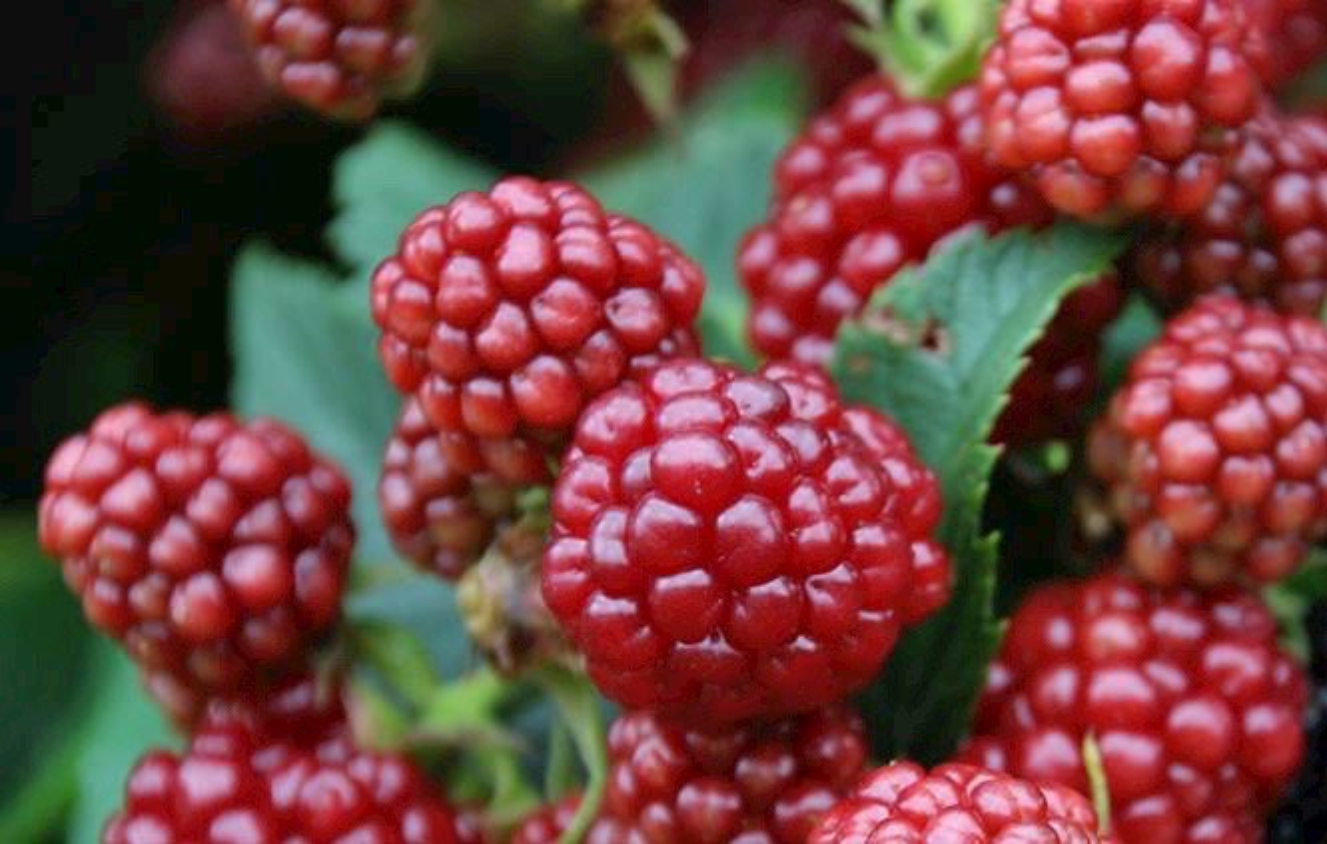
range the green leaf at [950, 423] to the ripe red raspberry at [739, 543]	3.0 cm
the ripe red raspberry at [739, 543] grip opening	2.0 cm
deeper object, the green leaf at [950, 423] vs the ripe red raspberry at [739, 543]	the green leaf
